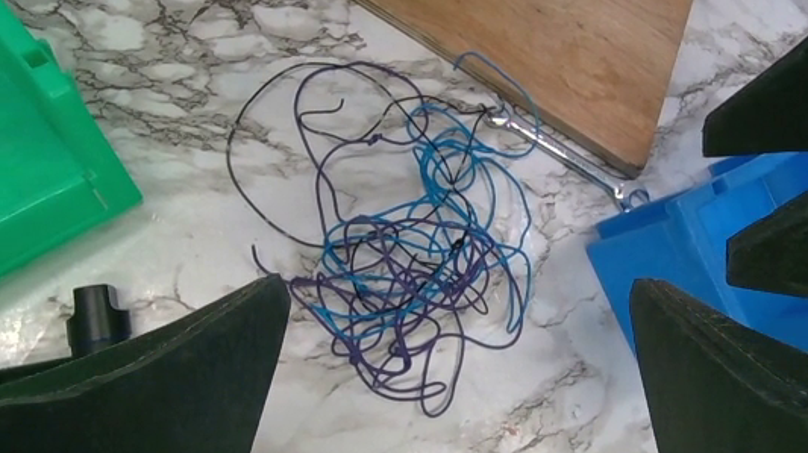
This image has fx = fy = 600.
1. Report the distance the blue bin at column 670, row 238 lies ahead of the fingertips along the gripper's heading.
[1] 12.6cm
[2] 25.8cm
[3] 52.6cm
1
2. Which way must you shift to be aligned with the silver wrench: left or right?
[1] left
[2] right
2
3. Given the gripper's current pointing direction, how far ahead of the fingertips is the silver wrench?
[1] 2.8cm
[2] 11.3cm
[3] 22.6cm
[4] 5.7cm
3
